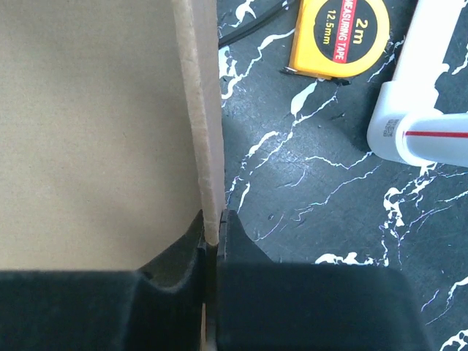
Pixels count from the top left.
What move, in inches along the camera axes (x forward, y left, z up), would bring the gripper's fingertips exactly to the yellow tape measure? (1.7, -2.9, 4.3)
